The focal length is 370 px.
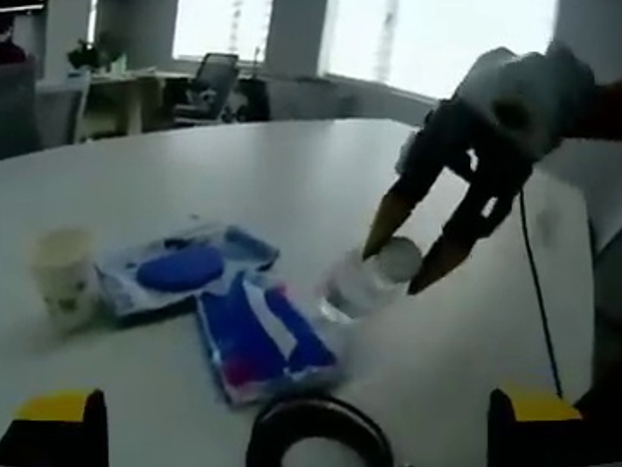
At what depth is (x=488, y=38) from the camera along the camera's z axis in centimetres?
188.9

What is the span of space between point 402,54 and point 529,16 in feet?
3.25

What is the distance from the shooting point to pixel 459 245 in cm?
23.1

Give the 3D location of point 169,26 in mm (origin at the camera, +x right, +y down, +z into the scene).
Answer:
(-1918, -2760, 4084)

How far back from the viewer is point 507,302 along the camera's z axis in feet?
1.47

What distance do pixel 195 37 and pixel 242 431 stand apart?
4647mm

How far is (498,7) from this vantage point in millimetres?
1751

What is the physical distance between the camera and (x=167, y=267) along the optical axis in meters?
0.41

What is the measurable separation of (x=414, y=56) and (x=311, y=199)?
84.15 inches

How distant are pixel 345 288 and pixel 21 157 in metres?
0.97

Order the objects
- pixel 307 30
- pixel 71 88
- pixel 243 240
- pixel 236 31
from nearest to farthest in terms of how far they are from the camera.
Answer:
pixel 243 240 < pixel 71 88 < pixel 307 30 < pixel 236 31

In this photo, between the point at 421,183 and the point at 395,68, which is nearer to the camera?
the point at 421,183

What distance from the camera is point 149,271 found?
40.0cm

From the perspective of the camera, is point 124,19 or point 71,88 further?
point 124,19

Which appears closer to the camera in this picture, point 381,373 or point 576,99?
point 576,99

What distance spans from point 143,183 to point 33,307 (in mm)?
384

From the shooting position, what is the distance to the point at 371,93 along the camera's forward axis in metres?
2.60

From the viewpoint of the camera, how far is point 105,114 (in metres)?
3.73

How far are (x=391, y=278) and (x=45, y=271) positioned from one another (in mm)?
297

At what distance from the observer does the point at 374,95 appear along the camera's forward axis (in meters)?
2.59

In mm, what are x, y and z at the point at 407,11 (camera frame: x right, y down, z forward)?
(690, -1594, 2211)

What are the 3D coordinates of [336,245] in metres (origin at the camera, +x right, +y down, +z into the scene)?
(0.038, 0.018, 0.537)

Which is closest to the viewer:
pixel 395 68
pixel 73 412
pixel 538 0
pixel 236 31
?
pixel 73 412
